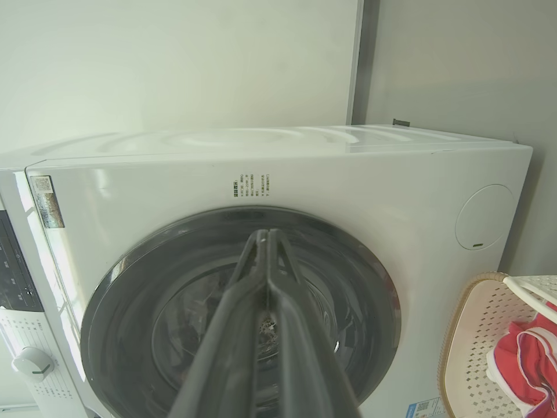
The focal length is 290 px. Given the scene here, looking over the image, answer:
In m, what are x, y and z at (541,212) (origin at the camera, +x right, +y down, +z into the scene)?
(0.433, 0.006, 0.455)

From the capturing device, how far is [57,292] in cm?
41.1

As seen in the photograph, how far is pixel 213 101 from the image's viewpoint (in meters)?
0.92

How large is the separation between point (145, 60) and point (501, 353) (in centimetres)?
107.3

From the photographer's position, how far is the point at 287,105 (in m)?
0.96

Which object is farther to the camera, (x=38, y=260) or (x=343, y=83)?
(x=343, y=83)

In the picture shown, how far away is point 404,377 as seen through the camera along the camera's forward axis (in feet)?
1.77

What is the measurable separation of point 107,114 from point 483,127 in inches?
38.19

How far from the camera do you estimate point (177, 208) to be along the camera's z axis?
0.39 meters

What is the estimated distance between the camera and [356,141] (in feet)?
1.71

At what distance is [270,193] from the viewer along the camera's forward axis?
0.40 metres

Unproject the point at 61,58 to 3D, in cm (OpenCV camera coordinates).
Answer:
(-59.6, -41.4, 80.8)

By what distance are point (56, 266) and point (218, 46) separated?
745mm

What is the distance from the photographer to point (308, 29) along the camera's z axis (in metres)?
0.91

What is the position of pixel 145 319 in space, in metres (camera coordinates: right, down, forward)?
(-0.204, 0.169, 0.427)

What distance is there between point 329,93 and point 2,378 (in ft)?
5.36

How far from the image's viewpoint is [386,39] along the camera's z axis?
93.1 centimetres

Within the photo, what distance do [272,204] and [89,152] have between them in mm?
296

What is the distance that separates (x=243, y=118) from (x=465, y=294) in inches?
30.74

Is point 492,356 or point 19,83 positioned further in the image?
point 19,83
